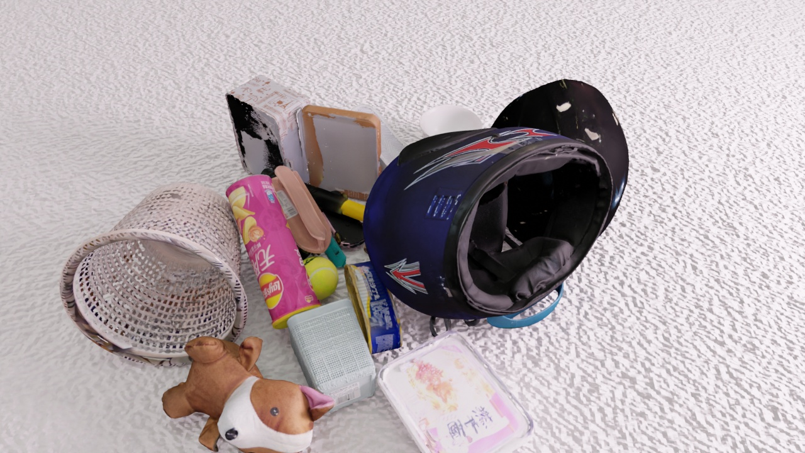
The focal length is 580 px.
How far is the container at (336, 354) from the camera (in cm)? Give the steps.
Edge pixels: (315, 307), (352, 403)
Actual span parallel to the image plane ~ 13.5 cm
Span in the image = sqrt((352 - 315)**2 + (403 - 307)**2) = 103 px
Distance from the camera = focal length * actual span / span in the image = 580 * 13.5 / 103 = 76.0 cm
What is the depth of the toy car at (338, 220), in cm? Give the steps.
Edge pixels: (343, 194), (344, 247)
Actual span parallel to the image plane ~ 8.8 cm
Span in the image = sqrt((344 - 343)**2 + (247 - 194)**2) = 53 px
Distance from the camera = focal length * actual span / span in the image = 580 * 8.8 / 53 = 96.3 cm
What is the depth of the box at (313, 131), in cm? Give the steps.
Edge pixels: (229, 114), (381, 151)
Actual span parallel to the image plane ~ 26.6 cm
Span in the image = sqrt((381 - 229)**2 + (151 - 114)**2) = 156 px
Distance from the camera = focal length * actual span / span in the image = 580 * 26.6 / 156 = 98.9 cm
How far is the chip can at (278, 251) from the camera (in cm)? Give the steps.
Edge pixels: (242, 179), (296, 314)
Actual span parallel to the image plane ~ 20.4 cm
Span in the image = sqrt((296 - 242)**2 + (314 - 179)**2) = 145 px
Distance from the camera = focal length * actual span / span in the image = 580 * 20.4 / 145 = 81.6 cm
